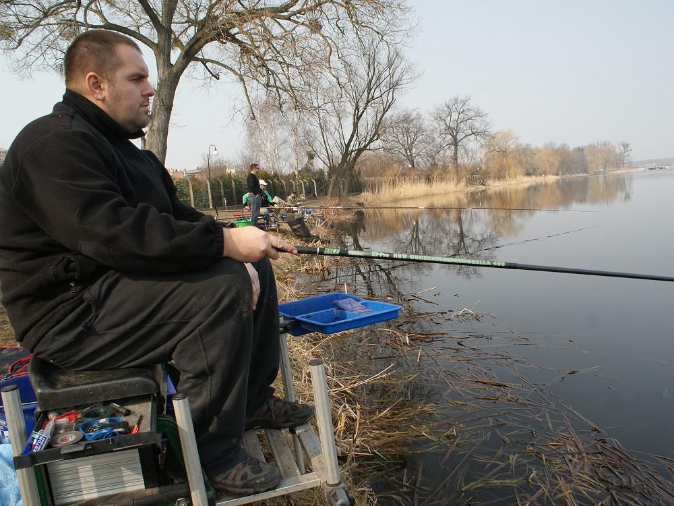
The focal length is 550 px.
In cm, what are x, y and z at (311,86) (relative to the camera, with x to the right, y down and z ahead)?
(-49, -312, 1024)

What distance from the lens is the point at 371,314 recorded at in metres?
2.14

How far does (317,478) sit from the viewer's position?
181 cm

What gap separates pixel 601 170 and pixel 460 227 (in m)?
61.0

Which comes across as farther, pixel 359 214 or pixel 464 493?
pixel 359 214

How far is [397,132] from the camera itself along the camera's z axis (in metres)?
33.5

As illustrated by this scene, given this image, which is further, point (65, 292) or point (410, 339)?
point (410, 339)

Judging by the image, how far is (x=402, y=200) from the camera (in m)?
24.8

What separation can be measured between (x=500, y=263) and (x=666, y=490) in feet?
5.18

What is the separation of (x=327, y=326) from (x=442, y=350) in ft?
9.87

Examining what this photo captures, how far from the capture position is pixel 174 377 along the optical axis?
2043mm

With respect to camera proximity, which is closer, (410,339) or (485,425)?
(485,425)

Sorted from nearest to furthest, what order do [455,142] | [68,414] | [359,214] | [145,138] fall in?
[68,414] → [145,138] → [359,214] → [455,142]

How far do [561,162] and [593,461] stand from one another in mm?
63096

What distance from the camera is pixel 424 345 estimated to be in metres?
5.00

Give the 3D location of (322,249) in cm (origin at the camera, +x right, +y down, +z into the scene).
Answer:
(-6, -2, 243)

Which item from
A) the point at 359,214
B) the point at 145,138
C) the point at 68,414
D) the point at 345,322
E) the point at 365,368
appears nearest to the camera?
the point at 68,414

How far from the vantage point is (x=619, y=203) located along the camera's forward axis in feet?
58.5

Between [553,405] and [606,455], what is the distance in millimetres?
616

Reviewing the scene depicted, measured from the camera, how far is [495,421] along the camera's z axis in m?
3.57

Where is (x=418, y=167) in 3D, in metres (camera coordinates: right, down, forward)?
(5.52, -5.75, 36.88)

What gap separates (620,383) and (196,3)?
9.42 meters

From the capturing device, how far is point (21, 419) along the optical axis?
1.44m
